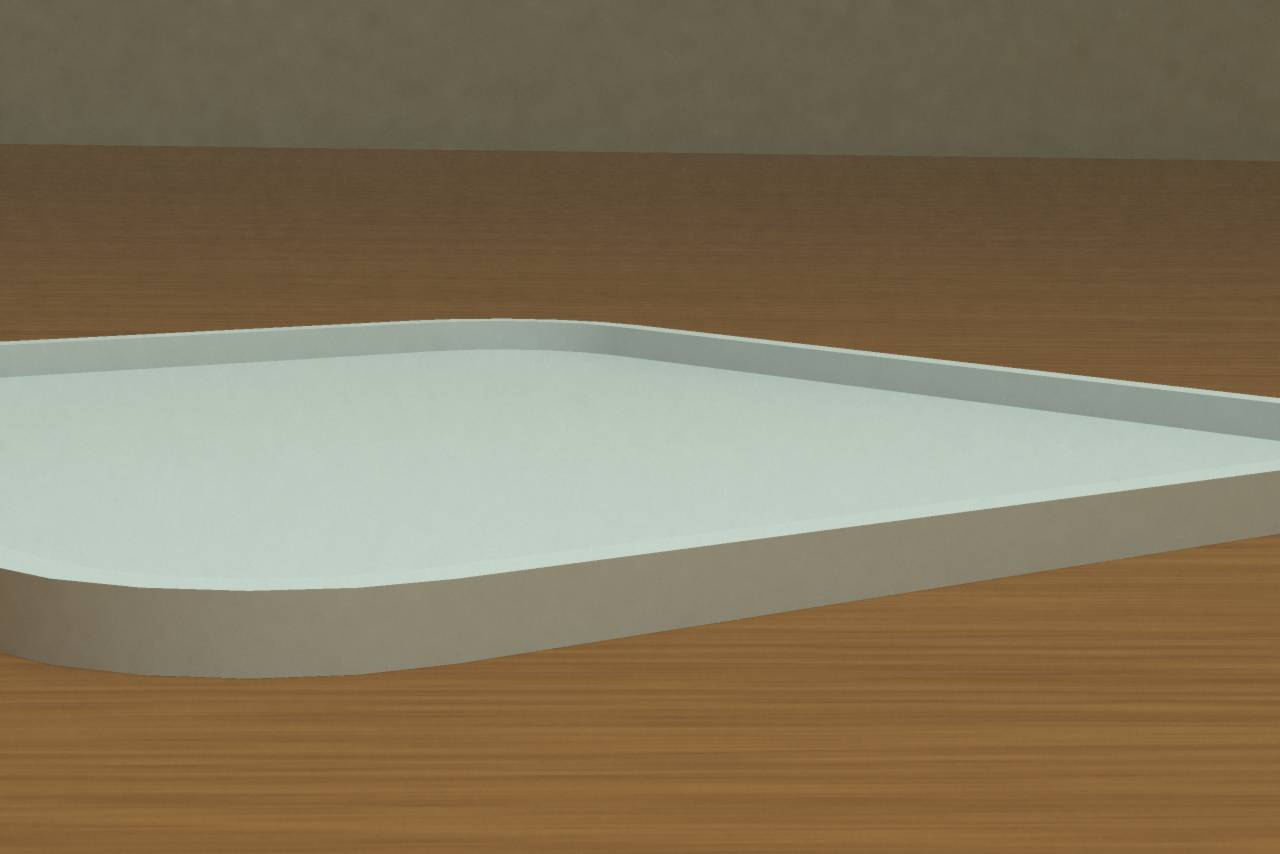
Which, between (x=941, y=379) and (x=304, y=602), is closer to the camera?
(x=304, y=602)

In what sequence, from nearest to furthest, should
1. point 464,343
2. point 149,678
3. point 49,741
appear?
point 49,741 < point 149,678 < point 464,343

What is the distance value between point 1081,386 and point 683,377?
111 mm

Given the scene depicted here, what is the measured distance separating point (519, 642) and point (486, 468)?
5.81 inches

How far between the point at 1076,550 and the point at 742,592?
7.0 centimetres

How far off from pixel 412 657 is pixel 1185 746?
0.095 m

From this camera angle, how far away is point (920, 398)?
1.965ft

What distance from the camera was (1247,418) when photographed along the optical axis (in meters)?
0.536

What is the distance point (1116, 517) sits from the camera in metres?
0.402

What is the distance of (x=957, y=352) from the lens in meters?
0.748

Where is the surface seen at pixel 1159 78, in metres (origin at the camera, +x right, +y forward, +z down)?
(0.818, 4.052, -0.549)

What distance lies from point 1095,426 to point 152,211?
1.149 metres

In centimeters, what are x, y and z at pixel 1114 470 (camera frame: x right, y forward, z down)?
(8.9, 48.3, 0.8)

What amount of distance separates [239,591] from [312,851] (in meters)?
0.075

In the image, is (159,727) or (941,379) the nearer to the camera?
(159,727)

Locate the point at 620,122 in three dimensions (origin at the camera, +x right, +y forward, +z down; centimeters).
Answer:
(-3.0, 399.9, -47.3)

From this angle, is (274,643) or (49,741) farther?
(274,643)

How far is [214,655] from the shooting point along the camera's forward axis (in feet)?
1.021

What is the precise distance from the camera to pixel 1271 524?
42.9cm

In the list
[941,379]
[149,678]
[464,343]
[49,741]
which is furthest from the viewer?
[464,343]

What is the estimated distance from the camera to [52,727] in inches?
11.26

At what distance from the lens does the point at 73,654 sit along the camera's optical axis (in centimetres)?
31.6

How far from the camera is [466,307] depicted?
88.7cm
